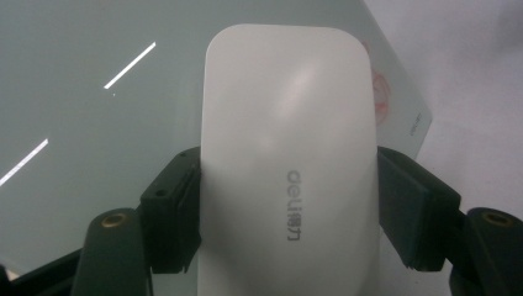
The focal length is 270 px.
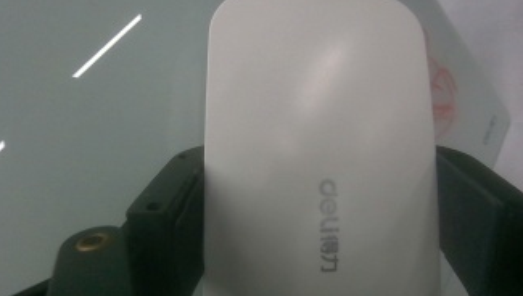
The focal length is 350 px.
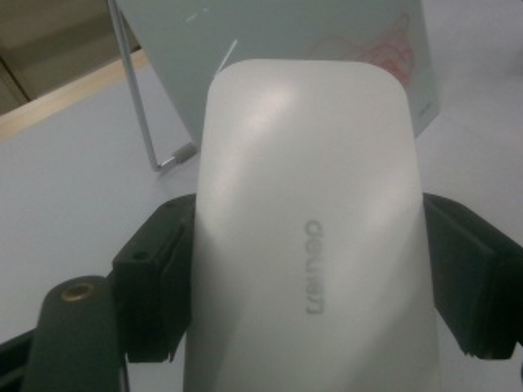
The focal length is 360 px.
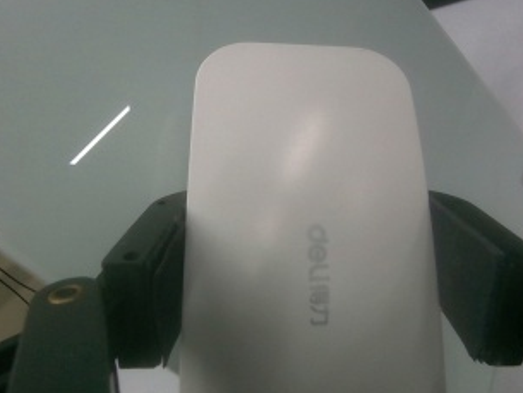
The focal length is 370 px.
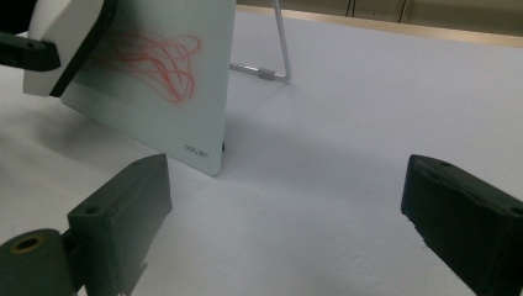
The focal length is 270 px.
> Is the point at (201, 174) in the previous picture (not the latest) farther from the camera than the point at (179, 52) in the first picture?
no
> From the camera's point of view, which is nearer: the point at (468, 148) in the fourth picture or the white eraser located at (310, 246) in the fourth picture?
white eraser located at (310, 246) in the fourth picture
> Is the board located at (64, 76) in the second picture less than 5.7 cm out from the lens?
no
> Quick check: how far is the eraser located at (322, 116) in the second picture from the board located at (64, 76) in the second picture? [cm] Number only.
7.5
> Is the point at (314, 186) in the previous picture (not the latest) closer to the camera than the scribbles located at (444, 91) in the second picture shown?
yes
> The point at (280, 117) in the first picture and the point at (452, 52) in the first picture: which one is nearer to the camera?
point at (280, 117) in the first picture
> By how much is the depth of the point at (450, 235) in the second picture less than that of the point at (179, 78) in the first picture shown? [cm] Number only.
3.3
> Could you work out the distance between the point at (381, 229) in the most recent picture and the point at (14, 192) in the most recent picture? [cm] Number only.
25.0
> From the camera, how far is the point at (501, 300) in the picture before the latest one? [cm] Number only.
6.4
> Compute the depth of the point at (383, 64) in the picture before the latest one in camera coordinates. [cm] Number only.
9.7
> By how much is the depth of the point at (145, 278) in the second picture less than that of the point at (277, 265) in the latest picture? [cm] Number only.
7.2
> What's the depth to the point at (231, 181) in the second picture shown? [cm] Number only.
8.2
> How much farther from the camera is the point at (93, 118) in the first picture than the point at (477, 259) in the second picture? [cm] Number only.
3.0
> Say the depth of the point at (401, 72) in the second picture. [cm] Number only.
9.0
